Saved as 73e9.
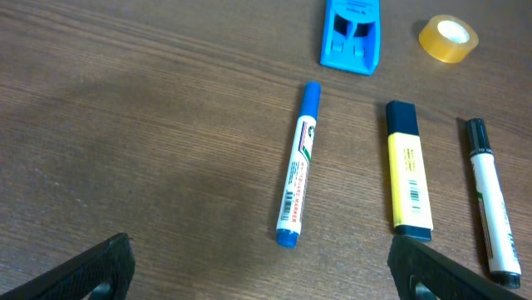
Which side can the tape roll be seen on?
right
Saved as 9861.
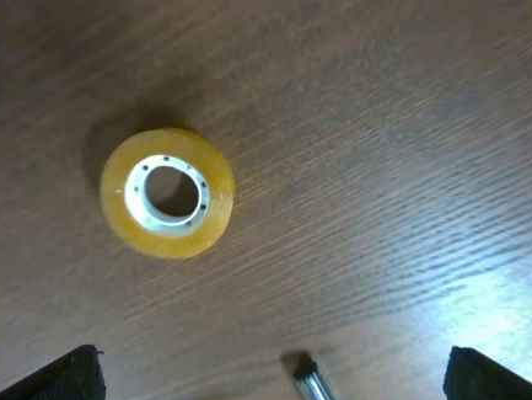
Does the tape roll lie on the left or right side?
left
